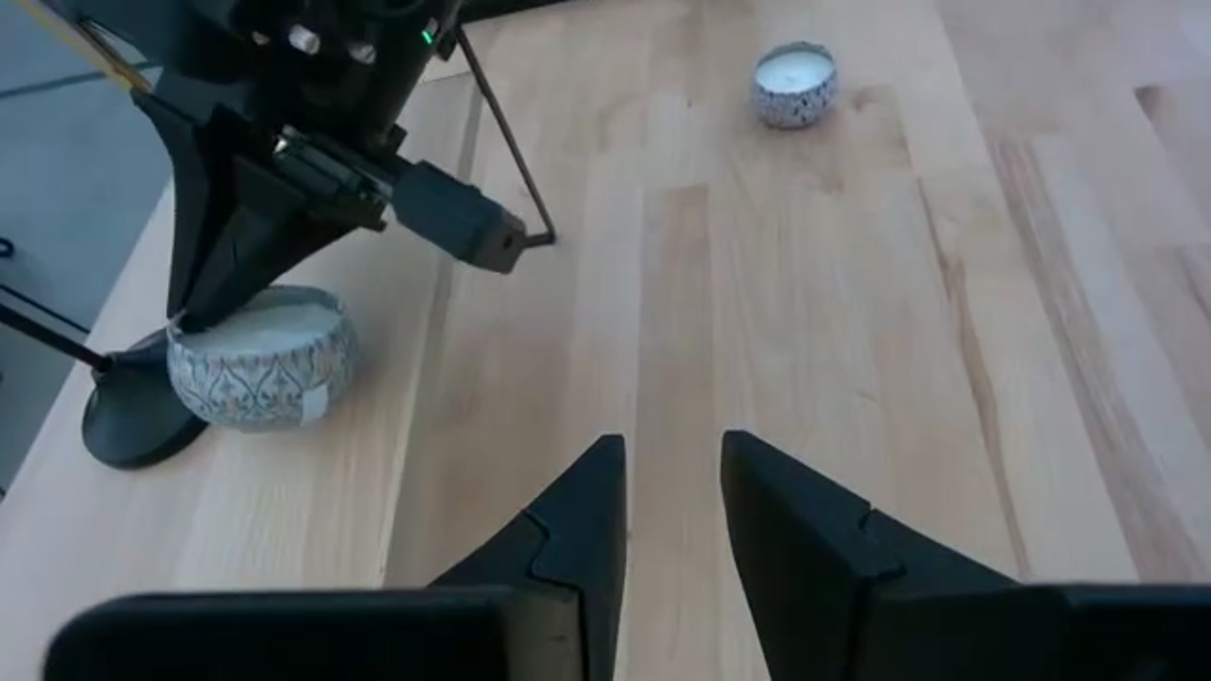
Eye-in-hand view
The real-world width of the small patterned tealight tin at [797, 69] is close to 60 millimetres.
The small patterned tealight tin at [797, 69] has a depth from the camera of 446 millimetres.
